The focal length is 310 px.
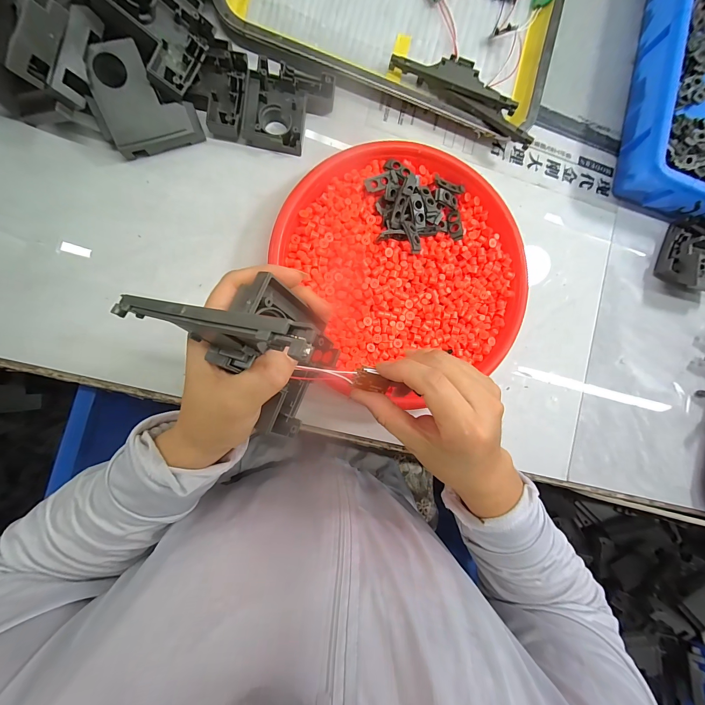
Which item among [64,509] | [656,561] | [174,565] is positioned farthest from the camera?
[656,561]

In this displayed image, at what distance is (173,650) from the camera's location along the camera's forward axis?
0.467 feet

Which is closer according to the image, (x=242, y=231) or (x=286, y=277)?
(x=286, y=277)

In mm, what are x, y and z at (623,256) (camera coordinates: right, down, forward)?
(330, -117, 383)

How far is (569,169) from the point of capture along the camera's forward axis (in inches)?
14.75

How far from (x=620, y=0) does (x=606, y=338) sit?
424 millimetres

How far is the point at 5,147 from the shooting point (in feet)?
0.907

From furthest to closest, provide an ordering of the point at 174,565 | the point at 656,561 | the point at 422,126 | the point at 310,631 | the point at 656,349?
the point at 656,561 → the point at 656,349 → the point at 422,126 → the point at 174,565 → the point at 310,631

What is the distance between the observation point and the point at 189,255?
0.302 meters

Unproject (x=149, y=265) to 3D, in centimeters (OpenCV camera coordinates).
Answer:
(-19.1, -8.2, 29.5)

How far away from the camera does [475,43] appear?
35.1 cm

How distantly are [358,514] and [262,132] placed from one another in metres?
0.352

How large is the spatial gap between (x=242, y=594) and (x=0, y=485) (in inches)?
23.90

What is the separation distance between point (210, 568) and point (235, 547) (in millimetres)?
17

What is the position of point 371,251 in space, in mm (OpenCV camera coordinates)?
(19, -99, 307)

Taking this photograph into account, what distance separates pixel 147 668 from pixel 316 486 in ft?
0.494

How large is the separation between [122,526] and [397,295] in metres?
0.287

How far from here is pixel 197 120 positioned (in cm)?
29.6

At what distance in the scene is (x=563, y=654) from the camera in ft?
0.720

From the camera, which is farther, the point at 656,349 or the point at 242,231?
the point at 656,349

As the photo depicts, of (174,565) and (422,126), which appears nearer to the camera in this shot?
(174,565)

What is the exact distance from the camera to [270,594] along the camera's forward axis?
16.9 cm

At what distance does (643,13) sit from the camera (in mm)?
393
